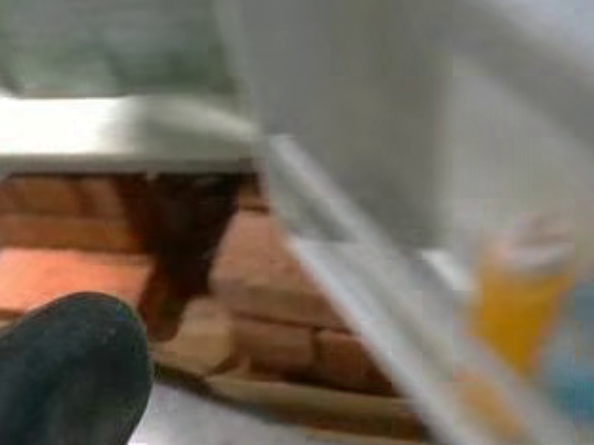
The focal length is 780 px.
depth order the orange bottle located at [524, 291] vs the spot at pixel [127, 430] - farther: the orange bottle located at [524, 291]
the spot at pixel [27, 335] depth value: 8.3 centimeters
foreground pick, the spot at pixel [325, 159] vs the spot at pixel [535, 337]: the spot at pixel [535, 337]
